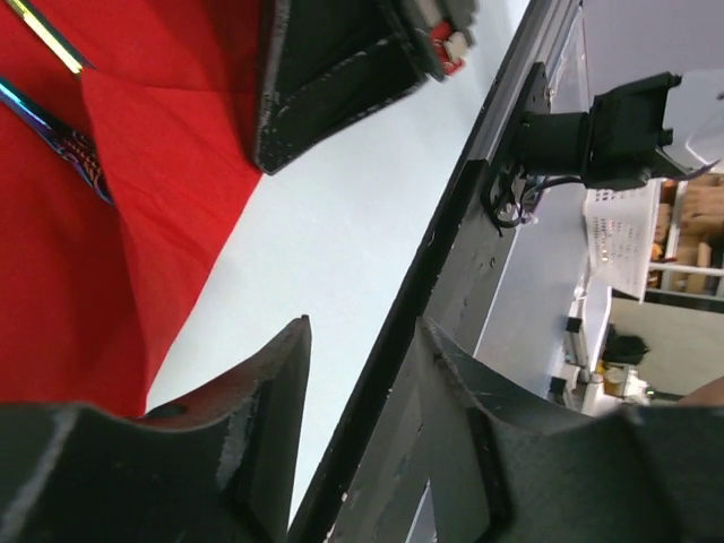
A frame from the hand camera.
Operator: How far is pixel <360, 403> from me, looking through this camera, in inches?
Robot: 11.9 in.
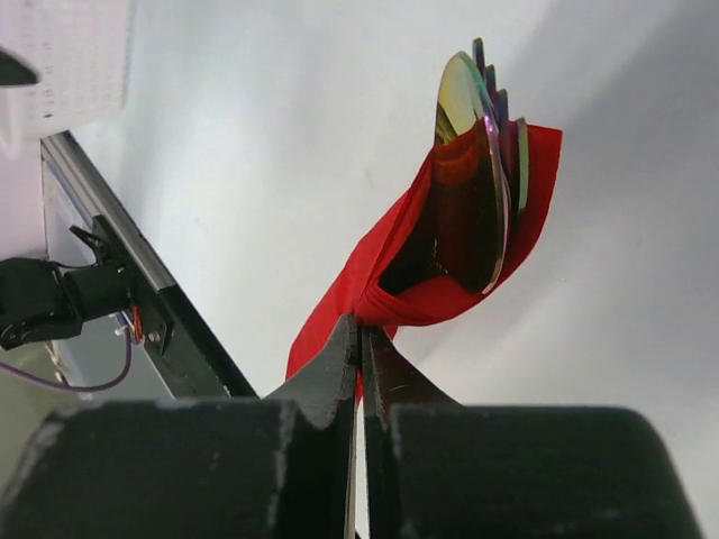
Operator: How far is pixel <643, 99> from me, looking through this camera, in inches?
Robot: 6.5 in.
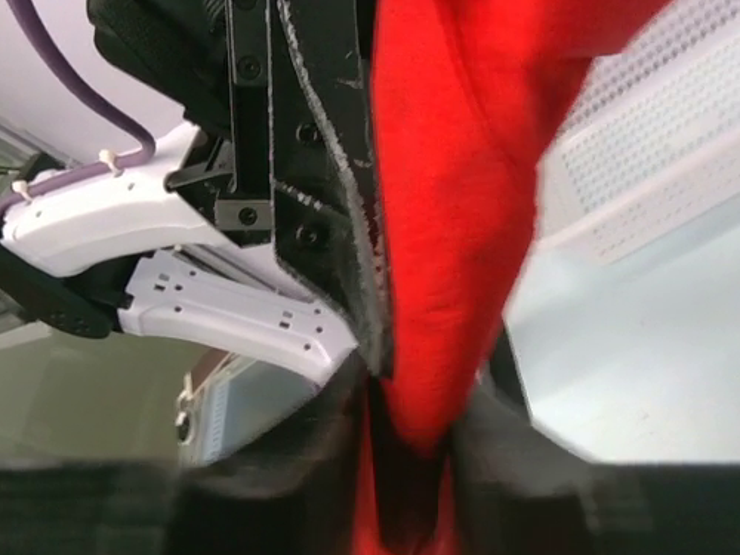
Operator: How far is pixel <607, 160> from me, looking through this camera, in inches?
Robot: 23.9 in.
